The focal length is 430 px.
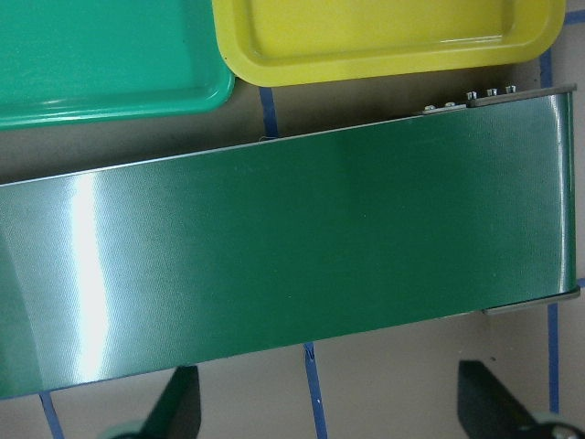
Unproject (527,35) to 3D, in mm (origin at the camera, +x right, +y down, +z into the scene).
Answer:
(180, -142, 326)

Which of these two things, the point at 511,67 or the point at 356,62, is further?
the point at 511,67

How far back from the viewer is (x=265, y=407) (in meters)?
0.403

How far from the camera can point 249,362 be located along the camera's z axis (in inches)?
15.41

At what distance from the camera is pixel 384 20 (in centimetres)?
33.7

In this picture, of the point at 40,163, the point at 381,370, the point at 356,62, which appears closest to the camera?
the point at 356,62

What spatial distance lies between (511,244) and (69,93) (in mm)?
354

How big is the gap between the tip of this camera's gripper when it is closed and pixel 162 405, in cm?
6.4

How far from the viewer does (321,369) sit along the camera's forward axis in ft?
1.307

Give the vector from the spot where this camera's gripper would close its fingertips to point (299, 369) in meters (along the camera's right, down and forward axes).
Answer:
(-0.007, 0.083, 0.237)

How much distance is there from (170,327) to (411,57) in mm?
267

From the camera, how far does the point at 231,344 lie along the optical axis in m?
0.312

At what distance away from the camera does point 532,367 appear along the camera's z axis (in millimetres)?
416

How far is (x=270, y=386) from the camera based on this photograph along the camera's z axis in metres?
0.398

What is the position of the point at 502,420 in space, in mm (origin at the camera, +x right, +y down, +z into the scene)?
(56, 54, 113)

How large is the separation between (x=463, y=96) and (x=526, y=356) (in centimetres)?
25.7

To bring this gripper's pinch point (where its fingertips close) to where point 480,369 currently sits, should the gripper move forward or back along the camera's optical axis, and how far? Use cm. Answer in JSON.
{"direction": "back", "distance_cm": 2.5}

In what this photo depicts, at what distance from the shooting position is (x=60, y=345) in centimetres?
30.4

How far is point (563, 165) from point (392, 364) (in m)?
0.226

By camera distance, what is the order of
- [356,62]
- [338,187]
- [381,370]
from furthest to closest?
[381,370] → [356,62] → [338,187]

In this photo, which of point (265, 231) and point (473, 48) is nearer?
point (265, 231)

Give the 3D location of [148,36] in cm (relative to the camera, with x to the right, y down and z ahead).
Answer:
(-11.2, -14.1, 32.6)

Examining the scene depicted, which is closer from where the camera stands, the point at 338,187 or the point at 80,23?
the point at 338,187

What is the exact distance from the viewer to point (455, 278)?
1.031 ft

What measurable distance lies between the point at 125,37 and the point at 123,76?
2.8cm

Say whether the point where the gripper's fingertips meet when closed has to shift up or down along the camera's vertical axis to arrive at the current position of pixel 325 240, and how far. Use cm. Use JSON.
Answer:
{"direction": "up", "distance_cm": 4.3}

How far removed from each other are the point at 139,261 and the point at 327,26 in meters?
0.229
